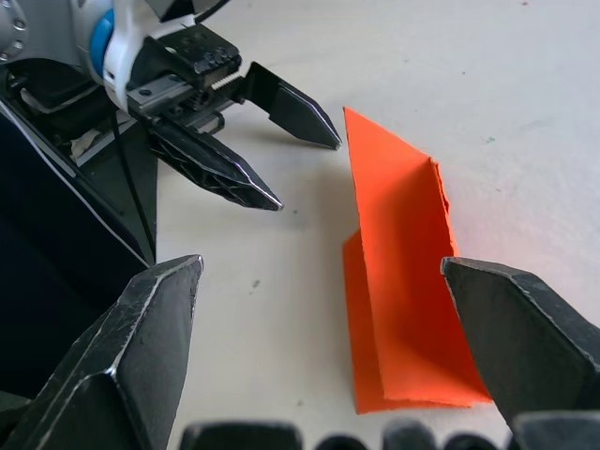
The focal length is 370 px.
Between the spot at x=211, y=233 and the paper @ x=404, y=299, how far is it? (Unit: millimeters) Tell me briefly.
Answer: I get 117 mm.
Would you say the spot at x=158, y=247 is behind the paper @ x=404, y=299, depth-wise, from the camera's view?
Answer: Yes
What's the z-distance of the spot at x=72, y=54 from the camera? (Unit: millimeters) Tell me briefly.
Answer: That's 205 mm.
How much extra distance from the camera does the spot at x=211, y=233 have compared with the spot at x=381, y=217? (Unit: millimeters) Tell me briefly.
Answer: Close to 57 mm.
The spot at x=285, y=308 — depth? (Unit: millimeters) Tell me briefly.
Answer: Estimated at 175 mm.
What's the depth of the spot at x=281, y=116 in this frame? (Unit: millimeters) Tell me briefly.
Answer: Roughly 220 mm.
